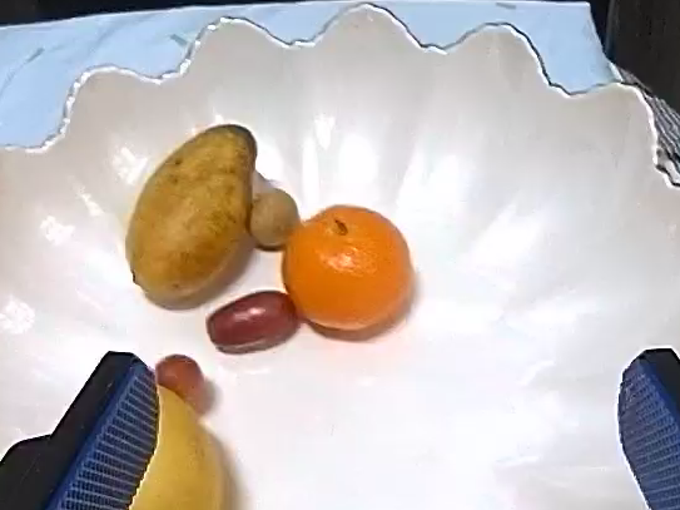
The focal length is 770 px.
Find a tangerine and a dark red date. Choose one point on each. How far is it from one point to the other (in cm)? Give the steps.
Tangerine: at (345, 266), depth ≈ 26.4 cm
Dark red date: at (253, 322), depth ≈ 27.0 cm
Difference in the image plane ≈ 4.0 cm
Depth difference = 27.0 − 26.4 = 0.6 cm
Total distance = √(difference in the image plane² + depth difference²) = √(4.0² + 0.6²) = 4.0 cm
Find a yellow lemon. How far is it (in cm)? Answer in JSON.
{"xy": [177, 509], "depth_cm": 18.9}
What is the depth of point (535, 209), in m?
0.296
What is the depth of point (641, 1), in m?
0.485
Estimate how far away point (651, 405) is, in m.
0.100
